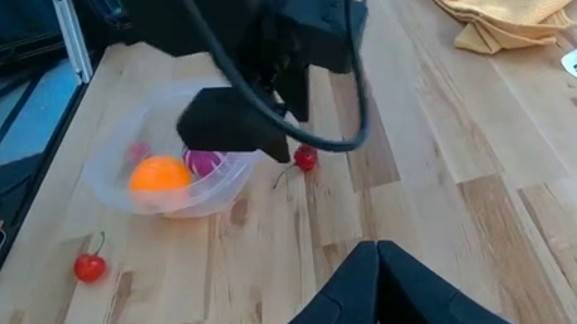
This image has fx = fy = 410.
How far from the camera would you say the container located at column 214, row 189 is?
0.356 m.
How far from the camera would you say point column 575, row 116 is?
0.355 m.
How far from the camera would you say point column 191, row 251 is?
0.376 m.
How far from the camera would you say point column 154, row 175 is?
0.379 m.
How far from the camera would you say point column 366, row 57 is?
0.515 m.
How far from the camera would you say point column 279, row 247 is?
0.351 m.
